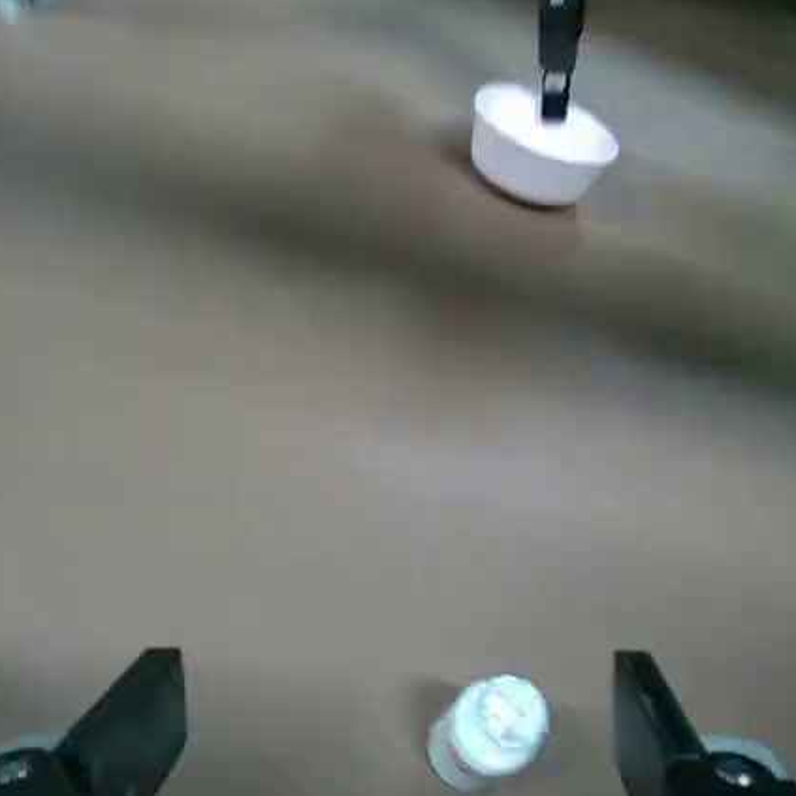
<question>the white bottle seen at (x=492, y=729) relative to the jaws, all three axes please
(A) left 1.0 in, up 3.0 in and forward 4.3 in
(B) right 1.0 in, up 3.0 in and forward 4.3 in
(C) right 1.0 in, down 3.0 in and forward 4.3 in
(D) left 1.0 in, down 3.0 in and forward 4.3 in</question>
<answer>C</answer>
